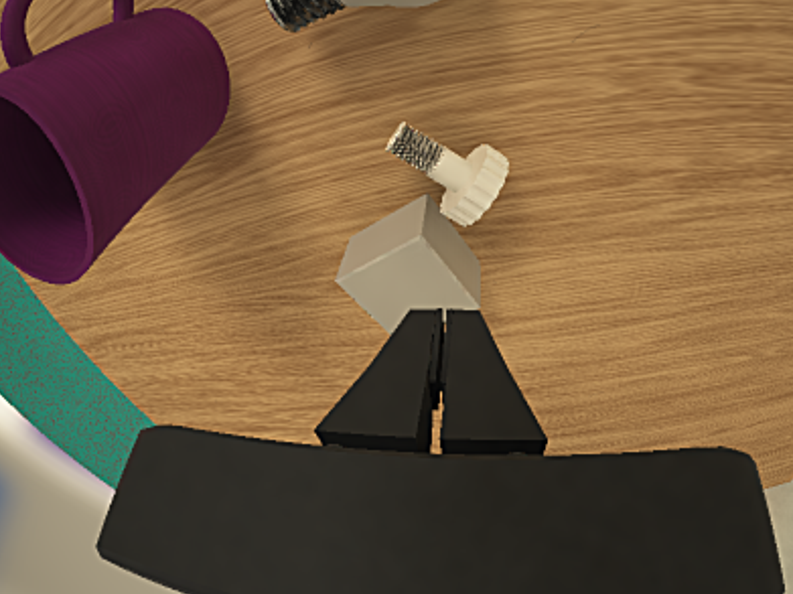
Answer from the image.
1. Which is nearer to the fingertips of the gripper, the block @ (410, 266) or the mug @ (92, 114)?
block
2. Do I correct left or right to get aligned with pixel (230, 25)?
left
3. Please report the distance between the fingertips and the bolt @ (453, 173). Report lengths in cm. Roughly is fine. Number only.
9
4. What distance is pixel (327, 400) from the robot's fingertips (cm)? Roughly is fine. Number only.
27
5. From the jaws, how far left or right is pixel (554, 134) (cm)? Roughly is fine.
right 4
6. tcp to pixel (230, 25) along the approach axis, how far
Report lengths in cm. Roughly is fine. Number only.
12
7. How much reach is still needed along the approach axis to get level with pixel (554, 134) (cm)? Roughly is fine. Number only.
12
